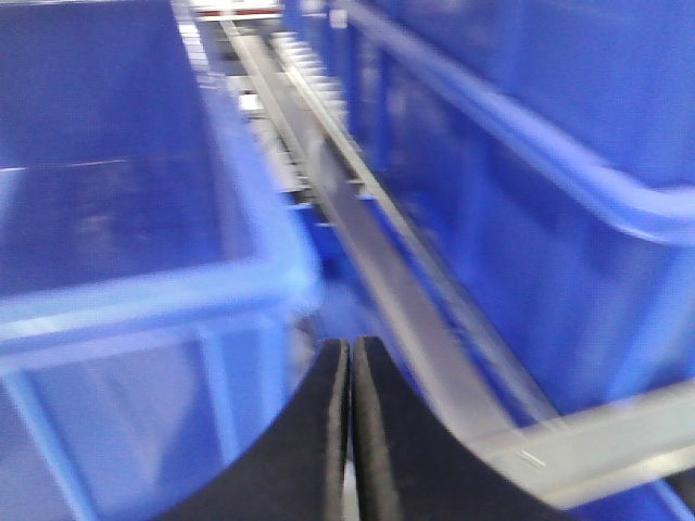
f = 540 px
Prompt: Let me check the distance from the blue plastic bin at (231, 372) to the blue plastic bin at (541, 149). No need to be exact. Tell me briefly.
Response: It comes to 21 cm.

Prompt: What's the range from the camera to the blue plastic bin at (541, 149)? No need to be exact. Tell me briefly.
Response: Depth: 31 cm.

